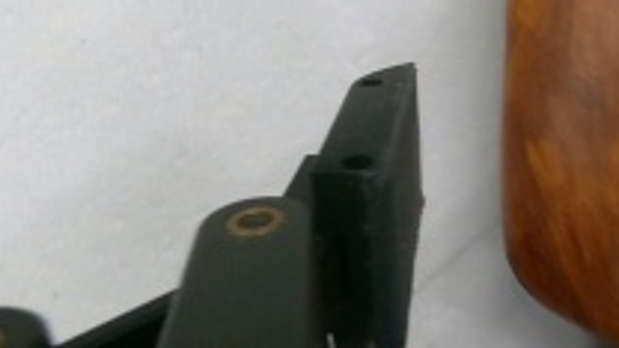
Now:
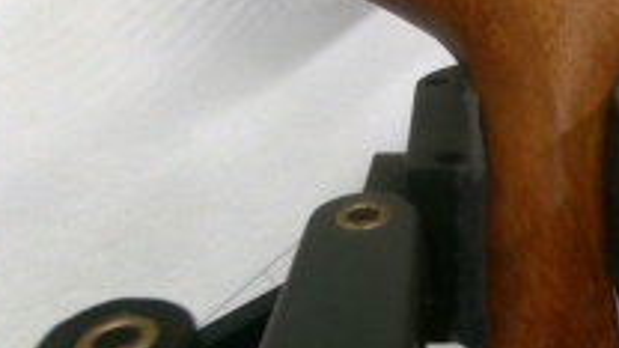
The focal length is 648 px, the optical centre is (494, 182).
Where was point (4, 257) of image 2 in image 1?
[292, 97]
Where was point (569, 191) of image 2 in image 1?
moved
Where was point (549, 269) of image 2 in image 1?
moved
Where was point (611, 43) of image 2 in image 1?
moved
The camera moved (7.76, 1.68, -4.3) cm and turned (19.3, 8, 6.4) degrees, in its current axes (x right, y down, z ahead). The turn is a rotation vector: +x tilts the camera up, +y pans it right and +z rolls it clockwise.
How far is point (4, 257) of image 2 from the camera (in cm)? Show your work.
Same point in image 1: (292, 97)
Lens distortion: small
With the camera's turn undone = (292, 97) rotated by (-19.3, -8, -6.4) degrees = (186, 350)
Shift in x = 186 - 4 = 182 px
Pixels from centre = 186 - 494 = -308 px
Depth = (focal length * move right - pixels from centre * move ahead) / shift = (648 * 7.76 - (-308) * (-4.3)) / 182 = (5028.48 - 1324.4) / 182 = 3704.08 / 182 = 20.4 cm
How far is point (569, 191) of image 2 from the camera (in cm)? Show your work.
Same point in image 1: it moved, so can't triangulate
Depth ≈ 9.3 cm
